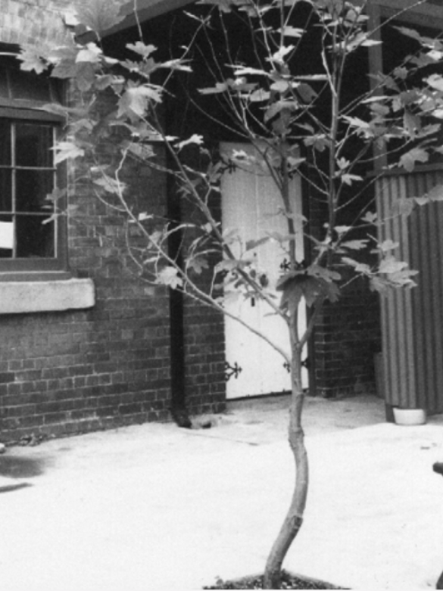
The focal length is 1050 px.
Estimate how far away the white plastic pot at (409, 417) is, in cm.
862.5
